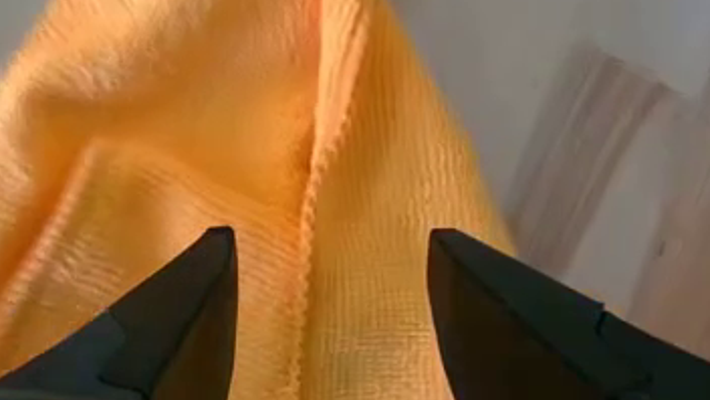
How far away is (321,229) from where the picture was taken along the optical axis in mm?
145

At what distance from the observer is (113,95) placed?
0.138 meters

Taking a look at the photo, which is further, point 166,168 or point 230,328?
point 166,168

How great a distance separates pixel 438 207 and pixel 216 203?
50 millimetres

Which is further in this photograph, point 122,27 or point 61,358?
point 122,27

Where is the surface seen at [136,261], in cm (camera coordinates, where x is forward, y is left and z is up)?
(14.1, 4.8, -1.4)

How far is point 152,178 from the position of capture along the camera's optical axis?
0.465ft

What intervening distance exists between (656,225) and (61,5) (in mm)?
169

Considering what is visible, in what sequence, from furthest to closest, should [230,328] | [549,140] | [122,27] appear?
1. [549,140]
2. [122,27]
3. [230,328]

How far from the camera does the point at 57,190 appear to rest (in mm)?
137

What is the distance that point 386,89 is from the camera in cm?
15.1

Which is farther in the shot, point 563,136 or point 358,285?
point 563,136

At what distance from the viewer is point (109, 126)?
14.0 centimetres

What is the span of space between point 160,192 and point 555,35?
0.119m

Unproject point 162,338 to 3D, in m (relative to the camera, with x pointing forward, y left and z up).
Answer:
(0.068, 0.020, -0.014)

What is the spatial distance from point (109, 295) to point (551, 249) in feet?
0.381

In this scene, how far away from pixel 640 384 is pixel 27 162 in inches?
4.74

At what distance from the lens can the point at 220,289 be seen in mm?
86

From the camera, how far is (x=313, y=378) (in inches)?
5.71

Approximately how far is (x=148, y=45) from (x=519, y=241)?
11.0 centimetres

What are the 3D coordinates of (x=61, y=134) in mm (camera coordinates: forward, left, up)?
(136, 64, 14)

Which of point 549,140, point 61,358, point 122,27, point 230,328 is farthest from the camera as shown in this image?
point 549,140

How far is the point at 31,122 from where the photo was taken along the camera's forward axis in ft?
0.435
